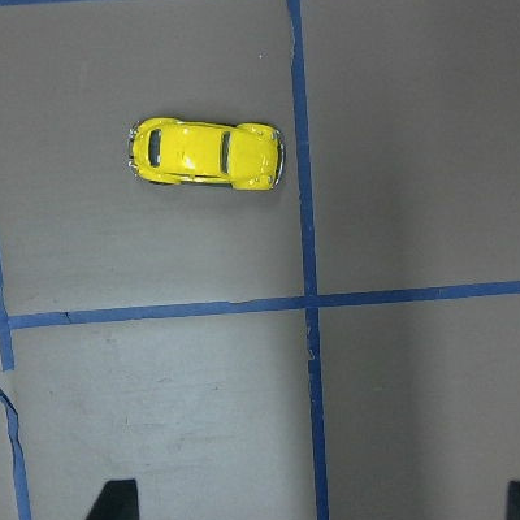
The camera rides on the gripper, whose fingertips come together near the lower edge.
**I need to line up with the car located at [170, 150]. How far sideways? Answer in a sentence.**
In the left-right direction, the car located at [170, 150] is displaced from the claw by 0.084 meters left.

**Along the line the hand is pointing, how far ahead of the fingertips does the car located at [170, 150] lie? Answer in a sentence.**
The fingertips would draw even with the car located at [170, 150] after a forward move of 0.280 meters.

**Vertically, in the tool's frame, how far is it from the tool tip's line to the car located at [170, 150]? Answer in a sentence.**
To bring the jaws onto the car located at [170, 150] vertically in the wrist view, the gripper should travel 0.120 meters up.

